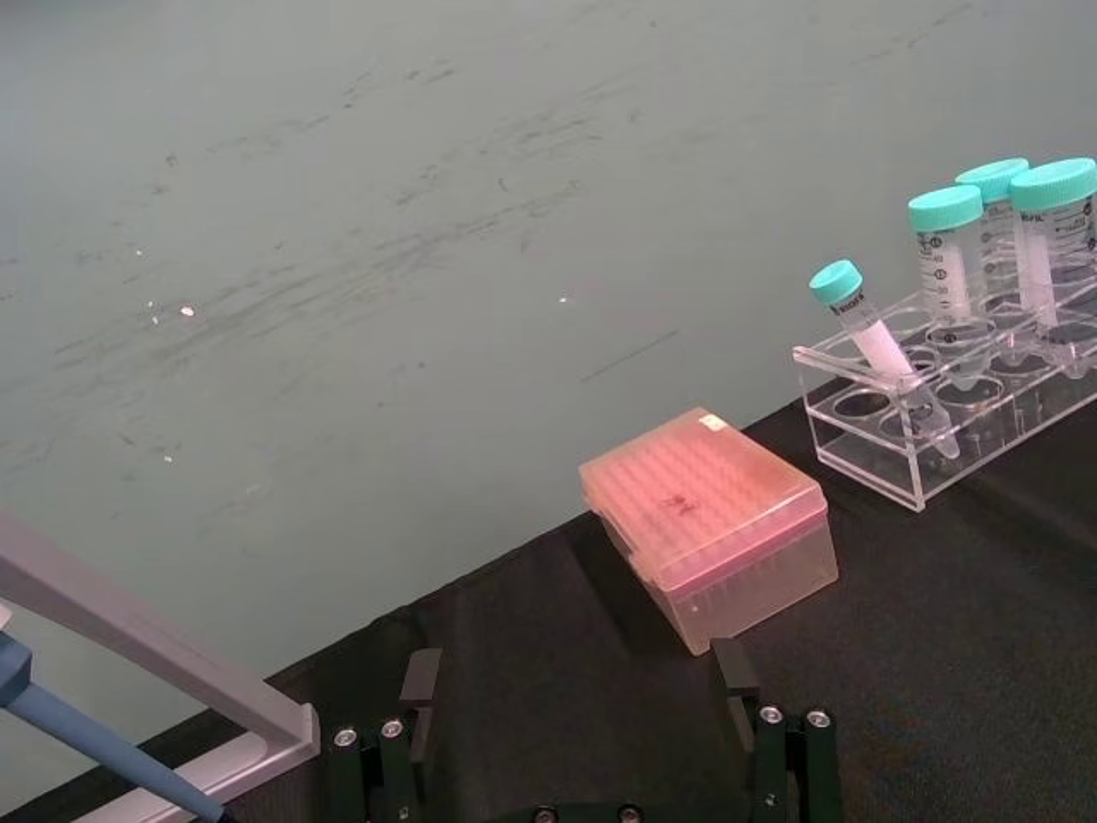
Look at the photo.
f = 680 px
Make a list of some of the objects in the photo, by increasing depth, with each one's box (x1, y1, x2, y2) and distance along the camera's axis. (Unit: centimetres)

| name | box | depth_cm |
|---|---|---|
| pink pipette tip box | [579, 408, 838, 653] | 29.9 |
| pipette stand | [0, 511, 321, 823] | 33.1 |

